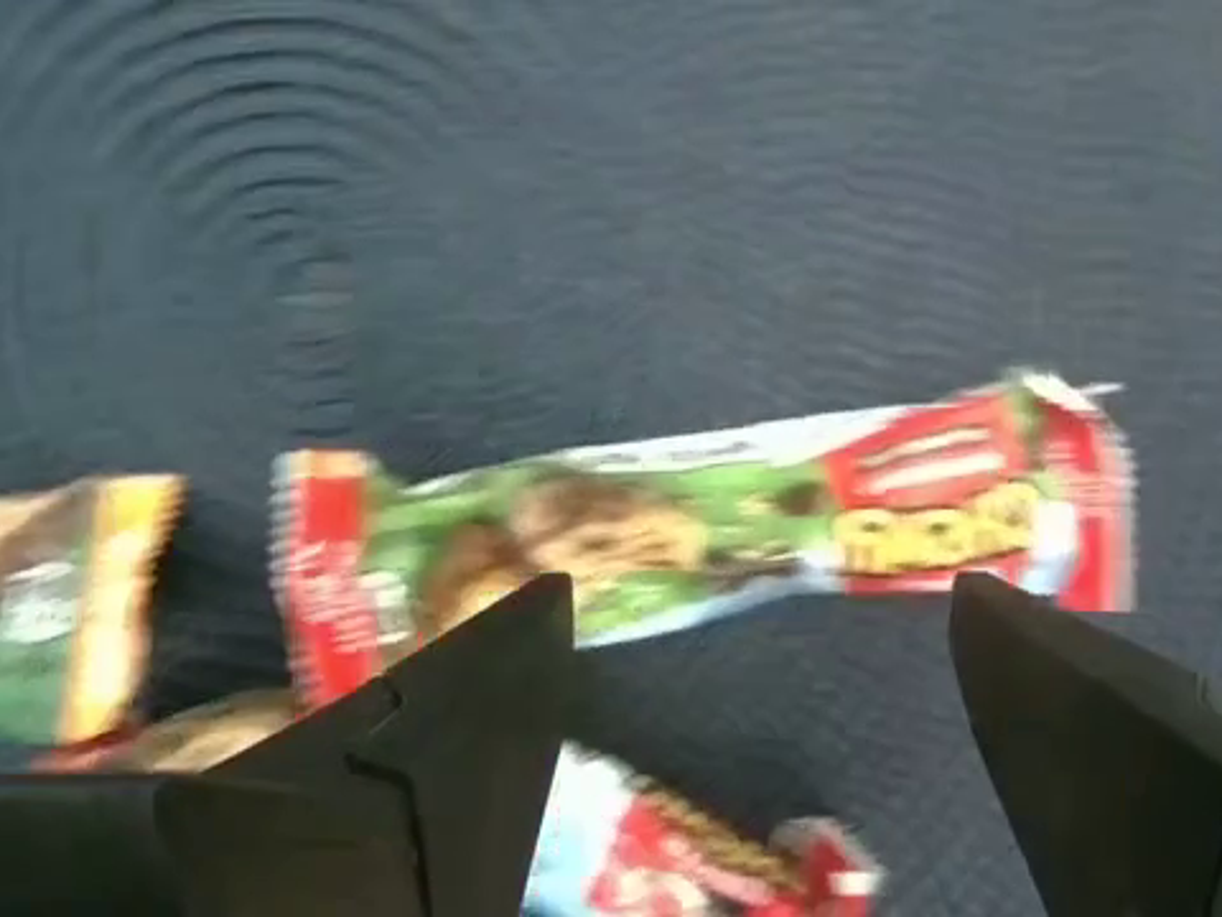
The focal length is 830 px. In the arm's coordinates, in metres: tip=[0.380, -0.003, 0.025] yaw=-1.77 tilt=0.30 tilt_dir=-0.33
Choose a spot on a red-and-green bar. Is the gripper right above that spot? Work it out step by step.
Red-and-green bar: at (709, 533)
Spot straight below the gripper: (747, 577)
Gap right in the image: about -0.006 m
Gap up in the image: about 0.007 m
Image right, in the arm's axes = (cos(yaw), sin(yaw)) = (cos(-1.77), sin(-1.77)) = (-0.198, -0.980)
Image up, in the arm's axes = (-sin(yaw), cos(yaw)) = (0.980, -0.198)
Move = gap right * image right + gap up * image up = -0.006 * (-0.198, -0.980) + 0.007 * (0.980, -0.198) = (0.008, 0.004) m
Goal = tip + move = (0.380, -0.003) + (0.008, 0.004) = (0.388, 0.001) m
Length of the move = sqrt(0.008^2 + 0.004^2) = 0.009 m
Lined up (within 0.02 m)? 0.009 < 0.02, so yes
